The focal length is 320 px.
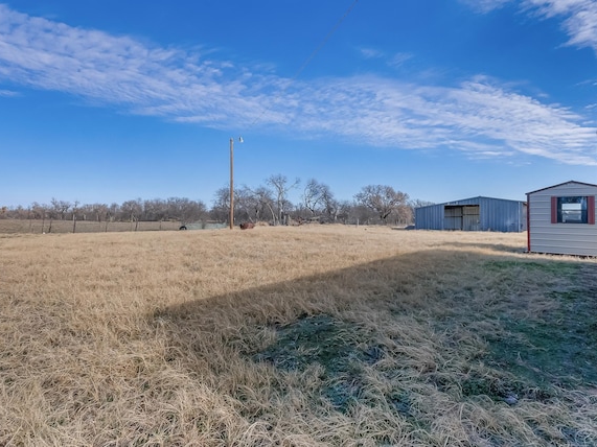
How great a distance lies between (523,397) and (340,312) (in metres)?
2.00

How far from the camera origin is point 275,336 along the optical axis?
3.27 m

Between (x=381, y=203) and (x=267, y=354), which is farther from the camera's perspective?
(x=381, y=203)

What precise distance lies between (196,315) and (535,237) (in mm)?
10058

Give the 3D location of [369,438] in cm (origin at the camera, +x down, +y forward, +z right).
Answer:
(119, 179, 39)

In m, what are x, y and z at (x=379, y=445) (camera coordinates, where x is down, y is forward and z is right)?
(1.20, 1.76, 0.43)

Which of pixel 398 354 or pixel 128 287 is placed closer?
pixel 398 354

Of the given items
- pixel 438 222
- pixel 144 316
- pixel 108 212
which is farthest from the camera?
pixel 108 212

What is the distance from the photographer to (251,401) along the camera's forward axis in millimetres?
2131

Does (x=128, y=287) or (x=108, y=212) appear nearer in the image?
(x=128, y=287)

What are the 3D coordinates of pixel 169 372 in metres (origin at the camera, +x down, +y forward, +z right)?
(1.16, 2.50, -1.00)

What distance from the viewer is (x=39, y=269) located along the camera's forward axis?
673cm

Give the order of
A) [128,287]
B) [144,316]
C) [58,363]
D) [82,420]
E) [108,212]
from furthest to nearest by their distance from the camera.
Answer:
[108,212] → [128,287] → [144,316] → [58,363] → [82,420]

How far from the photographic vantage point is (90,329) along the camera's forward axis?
11.2ft

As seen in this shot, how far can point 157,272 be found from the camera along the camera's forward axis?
21.5ft

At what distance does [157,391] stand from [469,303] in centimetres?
389

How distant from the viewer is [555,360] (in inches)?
107

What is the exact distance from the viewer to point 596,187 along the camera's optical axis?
857cm

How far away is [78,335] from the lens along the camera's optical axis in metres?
3.34

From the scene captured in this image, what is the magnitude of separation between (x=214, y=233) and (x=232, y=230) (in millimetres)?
1697

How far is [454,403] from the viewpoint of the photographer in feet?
6.83

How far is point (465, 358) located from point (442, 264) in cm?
461

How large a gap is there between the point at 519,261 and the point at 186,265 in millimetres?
7748
